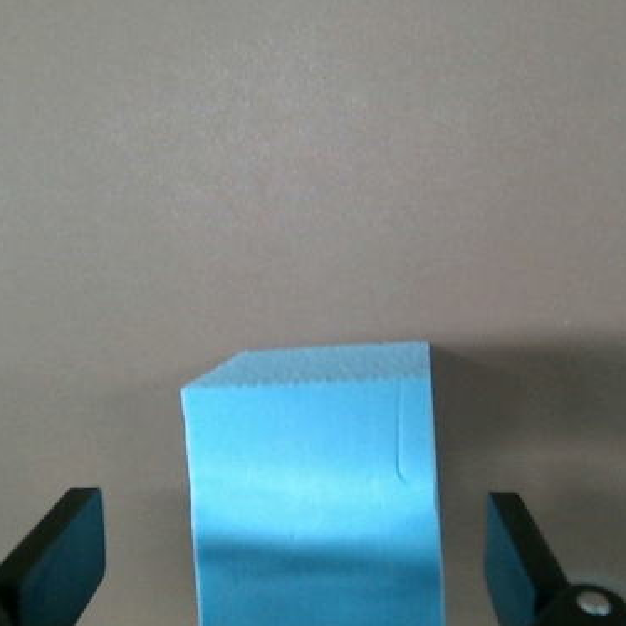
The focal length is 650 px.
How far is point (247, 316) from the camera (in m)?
0.203
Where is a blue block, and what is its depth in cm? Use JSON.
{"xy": [311, 450], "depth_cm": 14.2}
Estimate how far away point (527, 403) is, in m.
0.196
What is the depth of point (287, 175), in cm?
20.0
